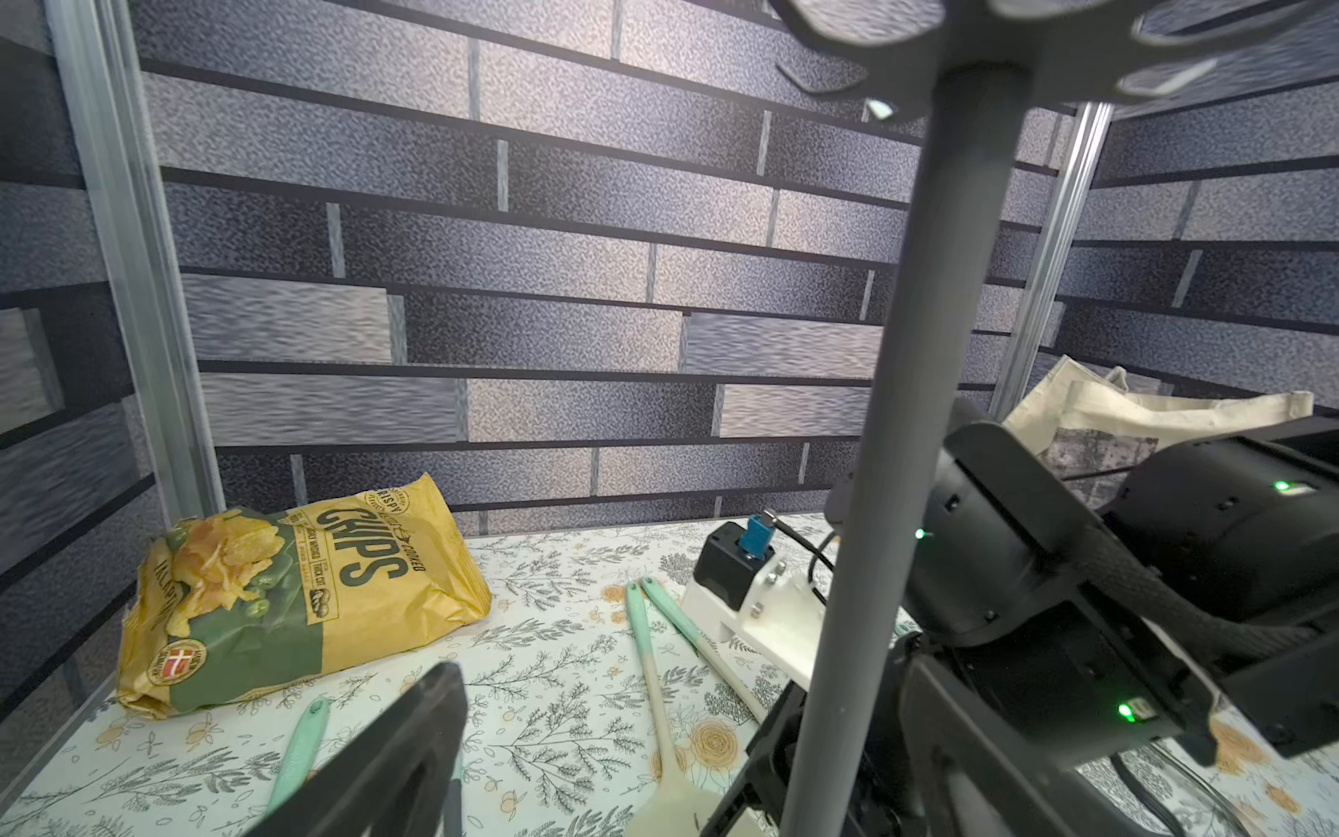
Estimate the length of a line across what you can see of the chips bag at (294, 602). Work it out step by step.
Physical span ~ 13.7 cm
Edge pixels: (274, 514), (311, 676)
Span in pixels = sqrt((311 - 274)**2 + (676 - 514)**2) = 166 px
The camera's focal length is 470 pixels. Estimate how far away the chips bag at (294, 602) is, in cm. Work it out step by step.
Depth = focal length * physical span / span in pixels = 470 * 13.7 / 166 = 38.8 cm
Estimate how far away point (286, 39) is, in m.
0.447
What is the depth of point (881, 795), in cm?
18.9
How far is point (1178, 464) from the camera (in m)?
0.175
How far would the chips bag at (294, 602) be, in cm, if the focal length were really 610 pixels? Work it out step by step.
Depth = focal length * physical span / span in pixels = 610 * 13.7 / 166 = 50.3 cm
